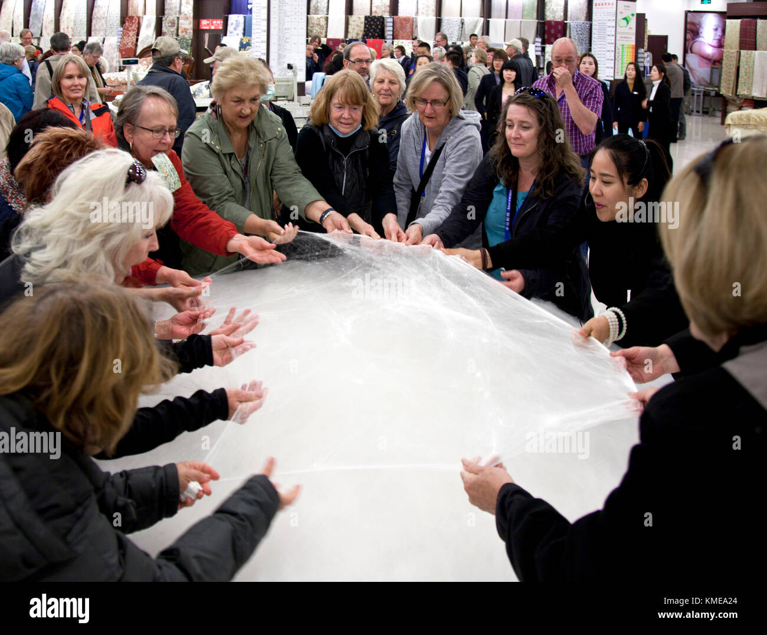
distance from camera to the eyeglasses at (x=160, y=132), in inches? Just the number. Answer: 144.3
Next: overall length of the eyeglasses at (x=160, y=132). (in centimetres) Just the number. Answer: 16.6
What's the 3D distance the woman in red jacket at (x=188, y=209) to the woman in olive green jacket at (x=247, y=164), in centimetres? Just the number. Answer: 38.3
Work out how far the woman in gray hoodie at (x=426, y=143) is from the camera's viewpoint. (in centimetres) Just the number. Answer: 425.3
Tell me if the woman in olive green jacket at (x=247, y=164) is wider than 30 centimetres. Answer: yes
